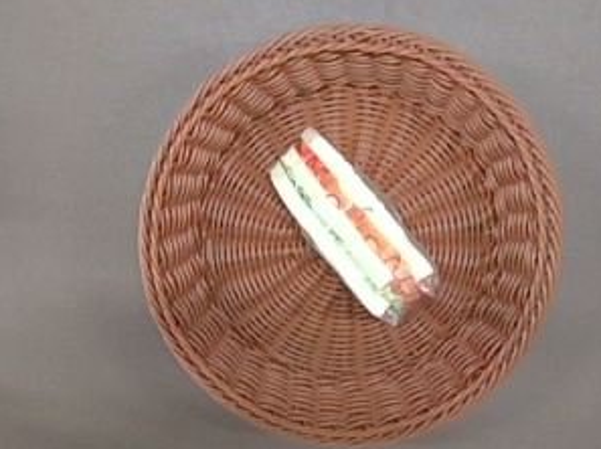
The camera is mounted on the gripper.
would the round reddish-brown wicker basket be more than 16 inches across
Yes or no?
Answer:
no
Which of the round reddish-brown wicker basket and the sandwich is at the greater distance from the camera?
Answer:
round reddish-brown wicker basket
